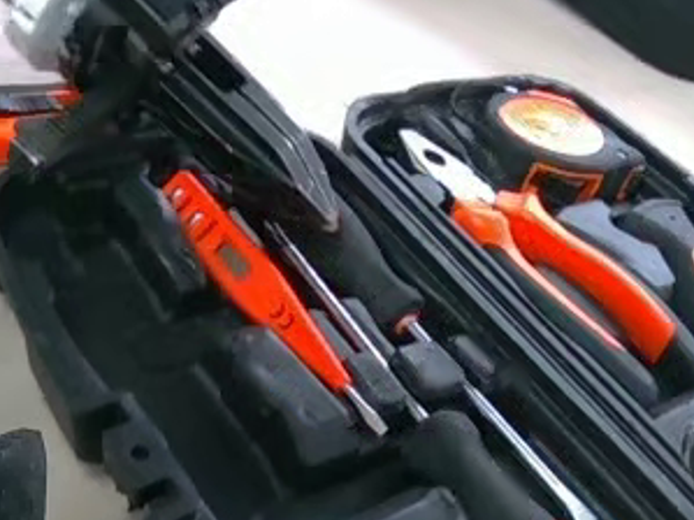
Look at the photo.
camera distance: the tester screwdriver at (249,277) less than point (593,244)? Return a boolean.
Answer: true
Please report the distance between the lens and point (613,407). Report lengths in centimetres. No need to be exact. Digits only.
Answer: 29
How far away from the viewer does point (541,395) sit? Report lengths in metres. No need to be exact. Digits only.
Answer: 0.29
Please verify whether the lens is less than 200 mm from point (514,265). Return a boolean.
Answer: false
